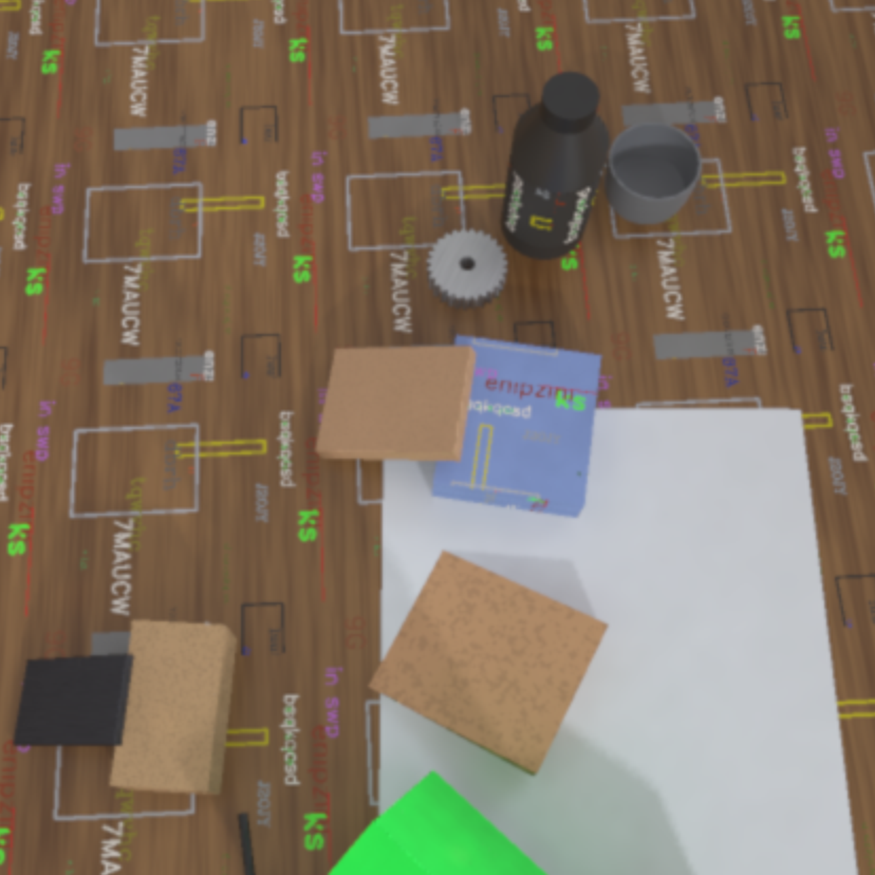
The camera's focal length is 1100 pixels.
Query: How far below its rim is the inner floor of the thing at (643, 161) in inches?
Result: 1.1 inches
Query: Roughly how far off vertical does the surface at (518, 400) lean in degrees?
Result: 90 degrees
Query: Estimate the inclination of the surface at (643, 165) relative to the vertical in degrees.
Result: 88 degrees
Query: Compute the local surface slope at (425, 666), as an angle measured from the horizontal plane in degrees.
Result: 12 degrees
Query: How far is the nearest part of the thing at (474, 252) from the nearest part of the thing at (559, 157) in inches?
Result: 0.4 inches
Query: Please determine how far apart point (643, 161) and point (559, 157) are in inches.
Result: 5.2 inches
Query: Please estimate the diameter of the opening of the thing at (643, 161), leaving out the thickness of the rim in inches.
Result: 2.1 inches
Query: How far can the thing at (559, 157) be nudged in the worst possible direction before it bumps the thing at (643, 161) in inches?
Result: 0.6 inches
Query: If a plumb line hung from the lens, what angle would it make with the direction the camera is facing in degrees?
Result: 21 degrees
